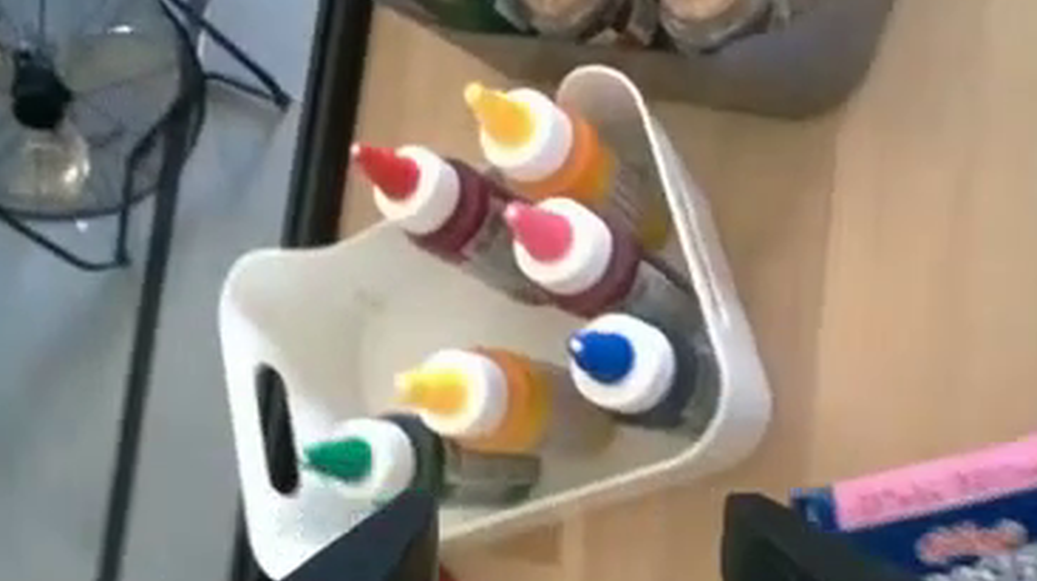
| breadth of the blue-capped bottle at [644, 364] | 3.0 cm. |
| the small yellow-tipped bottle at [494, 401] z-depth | 29.0 cm. |
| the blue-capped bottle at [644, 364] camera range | 26.1 cm. |
